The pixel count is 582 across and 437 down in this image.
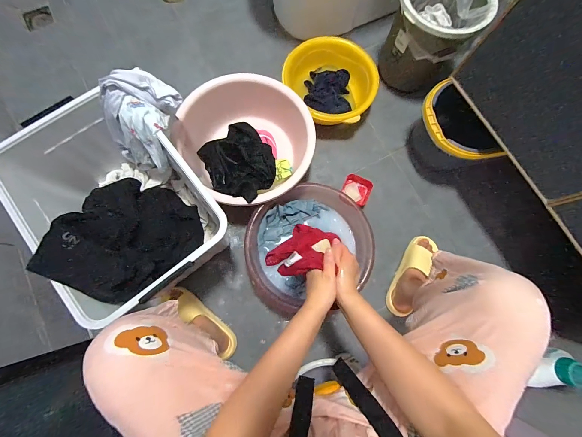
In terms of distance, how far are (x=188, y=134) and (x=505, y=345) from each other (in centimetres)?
81.9

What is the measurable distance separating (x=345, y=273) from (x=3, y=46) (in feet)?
4.26

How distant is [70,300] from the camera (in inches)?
19.24

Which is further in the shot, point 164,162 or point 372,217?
point 372,217

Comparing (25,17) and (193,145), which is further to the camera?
(25,17)

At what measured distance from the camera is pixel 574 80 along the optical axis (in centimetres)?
49.2

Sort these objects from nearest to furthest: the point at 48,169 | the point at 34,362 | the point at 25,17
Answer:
the point at 34,362 < the point at 48,169 < the point at 25,17

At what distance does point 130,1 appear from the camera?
3.302ft

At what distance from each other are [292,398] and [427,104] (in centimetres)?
79.0

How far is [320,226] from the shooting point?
773mm

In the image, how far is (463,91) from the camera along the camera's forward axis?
664mm

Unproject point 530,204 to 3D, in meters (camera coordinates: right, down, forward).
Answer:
(0.645, -0.039, 0.709)

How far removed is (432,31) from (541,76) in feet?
0.96

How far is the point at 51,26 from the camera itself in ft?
3.14

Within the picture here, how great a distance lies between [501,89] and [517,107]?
0.177ft

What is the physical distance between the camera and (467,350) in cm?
35.4

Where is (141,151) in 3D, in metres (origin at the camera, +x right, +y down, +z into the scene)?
(-0.369, -0.165, 0.651)

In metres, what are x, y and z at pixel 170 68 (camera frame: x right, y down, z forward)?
(-0.420, -0.519, 0.918)

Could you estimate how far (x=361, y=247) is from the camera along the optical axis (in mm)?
735

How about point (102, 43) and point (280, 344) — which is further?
point (102, 43)

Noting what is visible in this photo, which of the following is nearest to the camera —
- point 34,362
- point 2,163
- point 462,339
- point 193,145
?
point 462,339

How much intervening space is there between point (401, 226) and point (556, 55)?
482 mm

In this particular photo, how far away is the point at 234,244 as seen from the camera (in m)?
0.80
